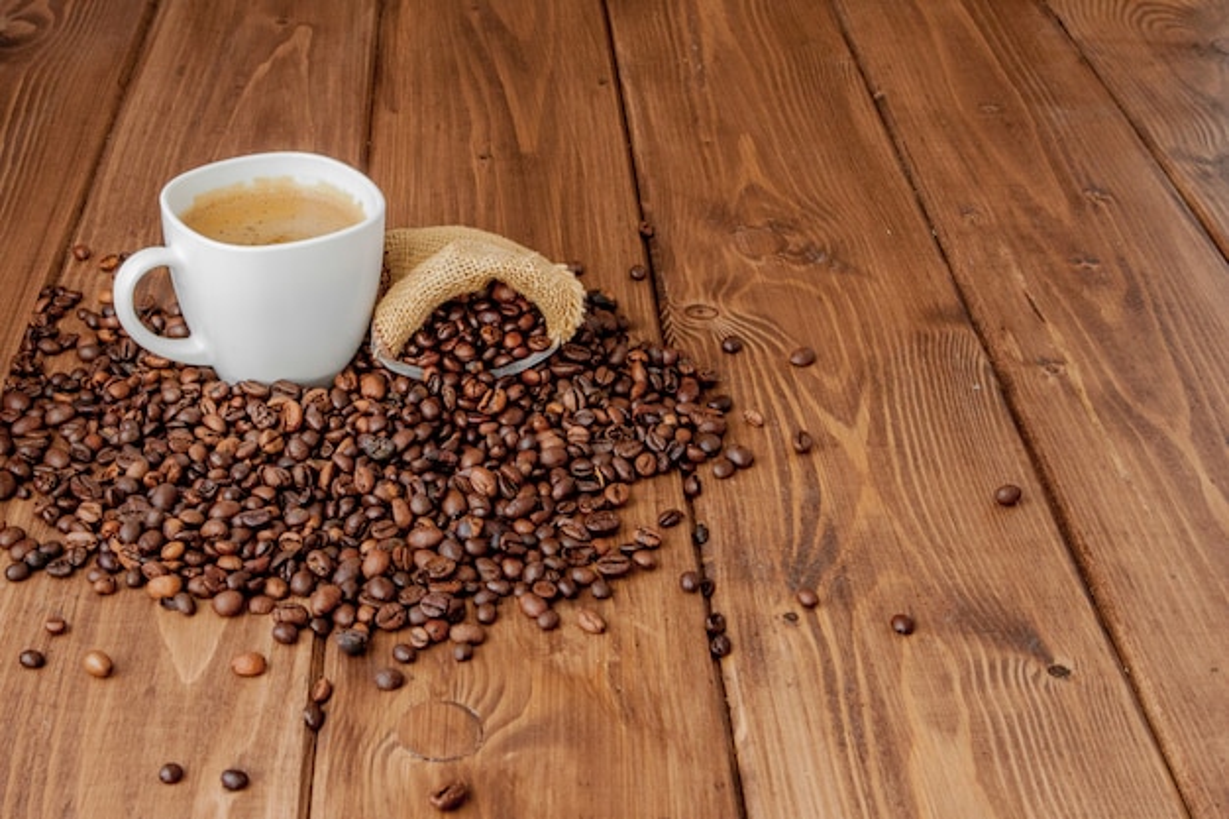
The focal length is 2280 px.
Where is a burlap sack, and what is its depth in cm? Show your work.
Pixel: (458, 275)
Edge pixels: (387, 287), (584, 287)
Apparent span = 584 - 387 = 197 px
True span ≈ 7.6 cm
Distance = focal length * true span / apparent span = 2280 * 7.6 / 197 = 88.0 cm
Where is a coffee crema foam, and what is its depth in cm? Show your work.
Pixel: (271, 213)
Edge pixels: (179, 217), (362, 207)
Apparent span = sqrt((362 - 179)^2 + (217 - 207)^2) = 183 px
True span ≈ 7.0 cm
Distance = focal length * true span / apparent span = 2280 * 7.0 / 183 = 87.2 cm
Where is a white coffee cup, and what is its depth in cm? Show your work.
Pixel: (264, 279)
Edge pixels: (116, 313), (381, 248)
Apparent span = sqrt((381 - 116)^2 + (313 - 248)^2) = 273 px
True span ≈ 10.1 cm
Distance = focal length * true span / apparent span = 2280 * 10.1 / 273 = 84.4 cm
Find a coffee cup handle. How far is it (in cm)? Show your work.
Pixel: (134, 321)
Edge pixels: (128, 258), (181, 362)
Apparent span = sqrt((181 - 128)^2 + (362 - 258)^2) = 117 px
True span ≈ 4.3 cm
Distance = focal length * true span / apparent span = 2280 * 4.3 / 117 = 83.8 cm
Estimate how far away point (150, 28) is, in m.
1.135
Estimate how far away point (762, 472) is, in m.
0.856
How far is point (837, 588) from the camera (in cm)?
80.9
